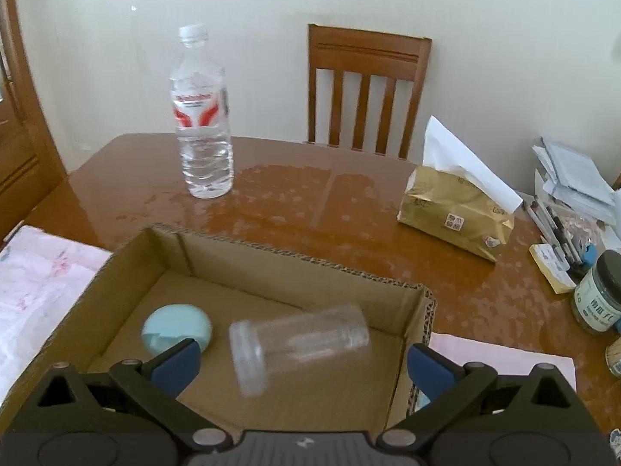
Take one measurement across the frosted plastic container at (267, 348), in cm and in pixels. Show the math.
True span ≈ 9.2 cm
Edge pixels: (233, 361), (368, 337)
Span in pixels = √((368 − 233)² + (361 − 337)²) = 137 px
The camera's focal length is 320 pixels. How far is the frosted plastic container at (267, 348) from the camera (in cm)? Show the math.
Depth = focal length × true span ÷ span in pixels = 320 × 9.2 ÷ 137 = 21.5 cm
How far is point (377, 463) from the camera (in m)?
0.048
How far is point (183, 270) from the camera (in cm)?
29.3
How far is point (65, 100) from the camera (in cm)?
119.6
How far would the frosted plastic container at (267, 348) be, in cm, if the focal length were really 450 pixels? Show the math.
Depth = focal length × true span ÷ span in pixels = 450 × 9.2 ÷ 137 = 30.2 cm
